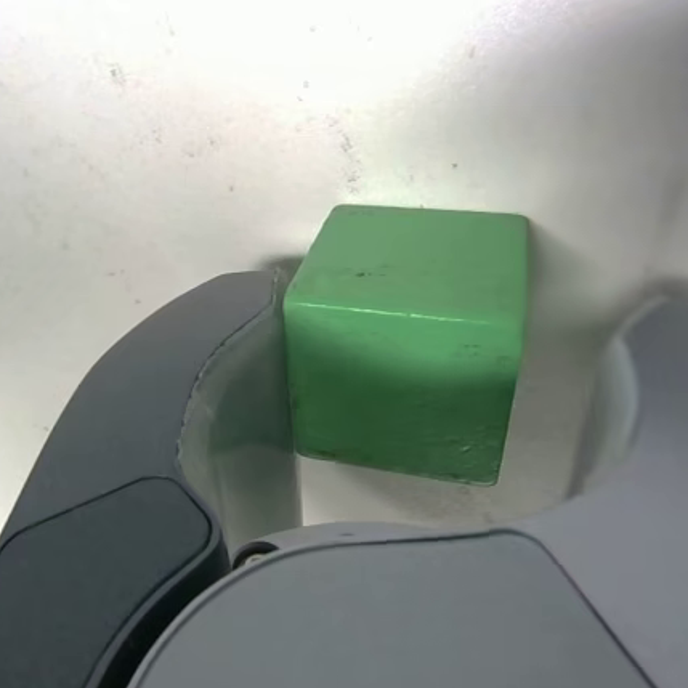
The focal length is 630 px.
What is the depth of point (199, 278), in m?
0.162
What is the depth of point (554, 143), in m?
0.119
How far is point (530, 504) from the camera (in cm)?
17.3
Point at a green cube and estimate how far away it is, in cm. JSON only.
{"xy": [406, 300], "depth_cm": 10.5}
